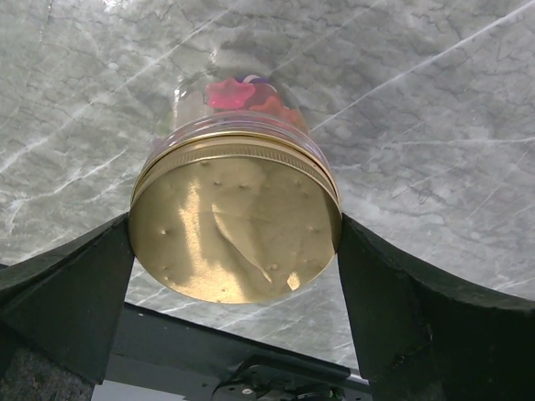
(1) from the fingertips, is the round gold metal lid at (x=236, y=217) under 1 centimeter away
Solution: no
